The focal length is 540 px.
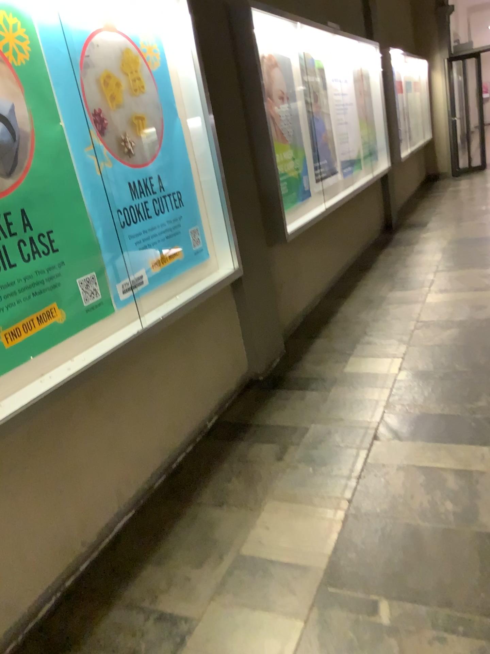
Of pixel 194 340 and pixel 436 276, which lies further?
pixel 436 276

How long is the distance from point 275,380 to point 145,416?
1.11 meters

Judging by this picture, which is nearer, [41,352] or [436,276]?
[41,352]

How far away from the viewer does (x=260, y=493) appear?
7.64ft

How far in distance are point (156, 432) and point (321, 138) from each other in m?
3.23

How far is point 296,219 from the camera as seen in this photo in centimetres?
411

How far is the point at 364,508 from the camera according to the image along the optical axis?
2.12 meters

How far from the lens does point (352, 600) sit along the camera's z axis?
1711 mm

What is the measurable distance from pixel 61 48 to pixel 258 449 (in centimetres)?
192

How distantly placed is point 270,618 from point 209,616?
21 cm

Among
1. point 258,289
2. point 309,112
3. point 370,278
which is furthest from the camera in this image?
point 370,278

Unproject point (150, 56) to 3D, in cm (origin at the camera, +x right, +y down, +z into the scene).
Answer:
(-43, -122, 250)

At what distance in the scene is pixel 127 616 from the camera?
1.83m

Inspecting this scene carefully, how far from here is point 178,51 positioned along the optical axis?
274cm

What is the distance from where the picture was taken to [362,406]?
2879 millimetres

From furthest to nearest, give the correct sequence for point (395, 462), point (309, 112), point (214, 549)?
1. point (309, 112)
2. point (395, 462)
3. point (214, 549)

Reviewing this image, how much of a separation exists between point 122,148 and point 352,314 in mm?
2435

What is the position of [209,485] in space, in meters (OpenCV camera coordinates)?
(-0.16, 0.75, 2.46)

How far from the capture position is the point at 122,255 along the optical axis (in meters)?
2.32

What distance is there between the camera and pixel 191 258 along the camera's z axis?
2809mm

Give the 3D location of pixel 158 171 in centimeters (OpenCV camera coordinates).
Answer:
(-41, -71, 259)

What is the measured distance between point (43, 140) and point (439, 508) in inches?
78.1

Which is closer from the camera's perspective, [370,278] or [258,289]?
[258,289]
